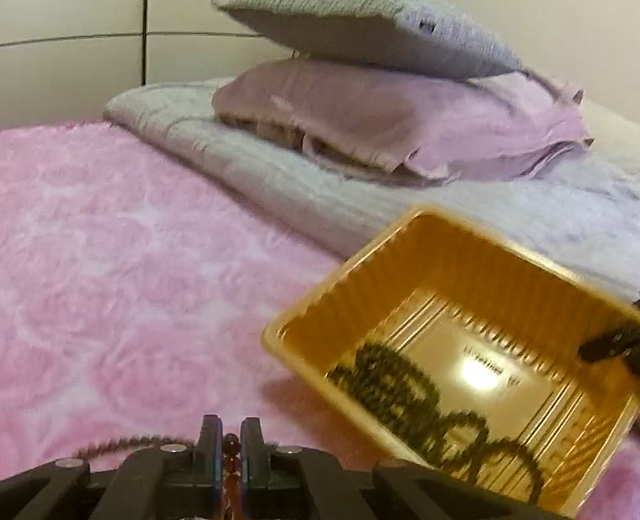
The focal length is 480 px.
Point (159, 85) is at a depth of 1143 millimetres.
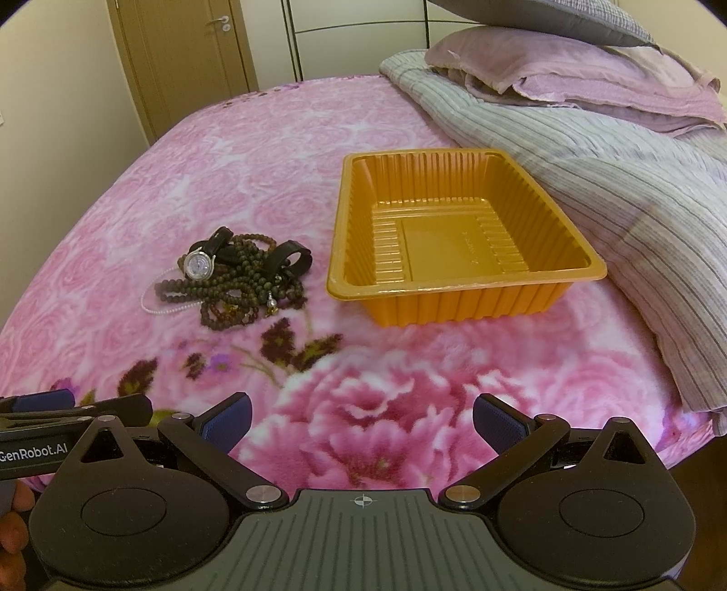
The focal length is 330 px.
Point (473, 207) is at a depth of 401 millimetres.
